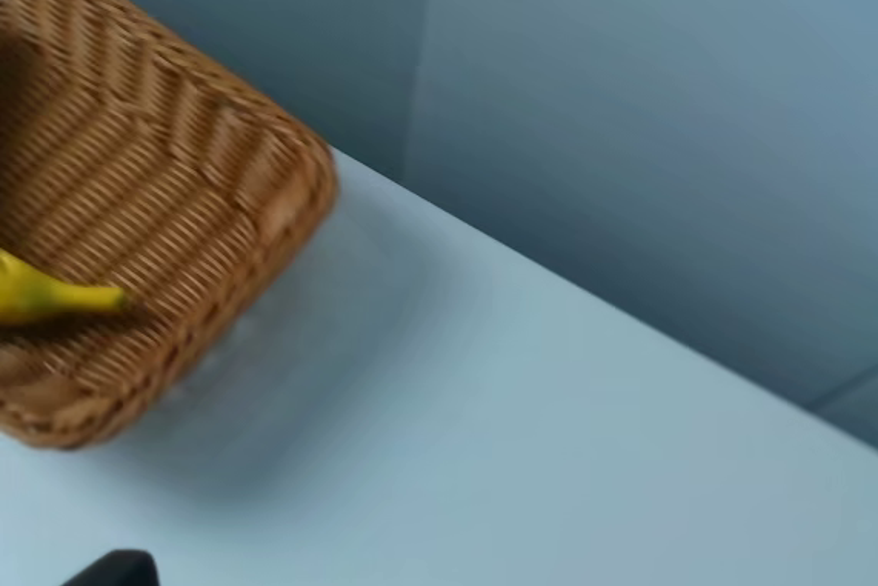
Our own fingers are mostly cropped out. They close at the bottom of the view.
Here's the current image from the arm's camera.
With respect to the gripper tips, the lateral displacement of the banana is 23.2 centimetres to the left.
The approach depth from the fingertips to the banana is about 34.5 centimetres.
